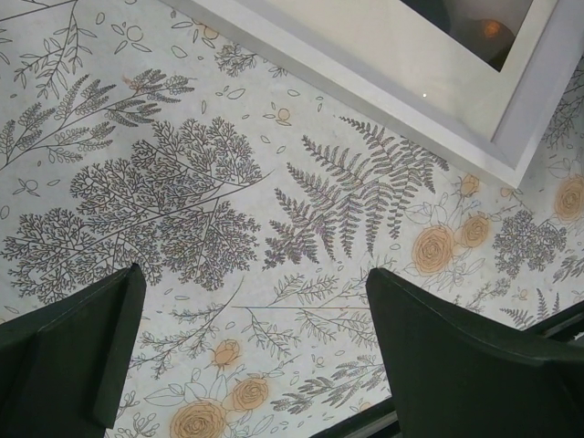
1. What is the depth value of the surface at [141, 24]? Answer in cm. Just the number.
20
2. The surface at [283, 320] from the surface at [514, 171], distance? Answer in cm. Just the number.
19
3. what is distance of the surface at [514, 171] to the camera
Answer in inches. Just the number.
11
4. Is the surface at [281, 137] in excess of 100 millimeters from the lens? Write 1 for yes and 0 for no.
1
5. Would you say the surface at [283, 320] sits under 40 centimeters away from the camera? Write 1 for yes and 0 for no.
1
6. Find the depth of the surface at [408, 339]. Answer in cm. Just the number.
11
